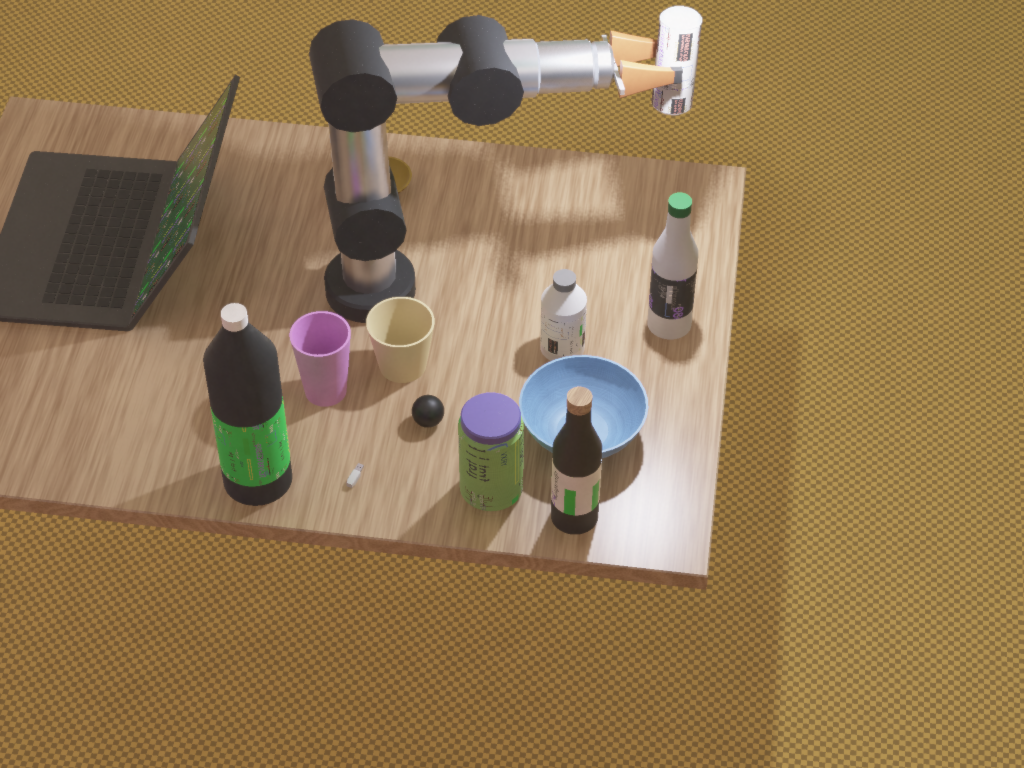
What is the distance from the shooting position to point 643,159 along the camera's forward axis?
9.941 feet

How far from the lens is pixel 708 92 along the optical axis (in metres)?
4.212

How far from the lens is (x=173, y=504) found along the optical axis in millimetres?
2617

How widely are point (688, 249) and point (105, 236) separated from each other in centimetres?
82.7

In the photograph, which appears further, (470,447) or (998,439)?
(998,439)

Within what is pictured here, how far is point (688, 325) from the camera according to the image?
279.7cm

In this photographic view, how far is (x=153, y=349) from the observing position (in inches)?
109.70

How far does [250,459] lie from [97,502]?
222 mm

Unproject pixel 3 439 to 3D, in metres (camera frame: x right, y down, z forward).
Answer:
(-0.657, 0.072, 2.684)

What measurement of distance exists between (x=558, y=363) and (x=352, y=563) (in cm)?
87.5

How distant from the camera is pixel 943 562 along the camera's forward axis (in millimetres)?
3452

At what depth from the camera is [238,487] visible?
2.593 meters

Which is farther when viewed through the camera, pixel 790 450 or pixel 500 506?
pixel 790 450

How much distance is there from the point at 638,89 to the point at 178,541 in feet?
4.213

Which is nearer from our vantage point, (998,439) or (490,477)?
(490,477)

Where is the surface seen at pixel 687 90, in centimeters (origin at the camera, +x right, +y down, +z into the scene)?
(22.4, -37.5, 265.3)

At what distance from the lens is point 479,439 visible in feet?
8.217
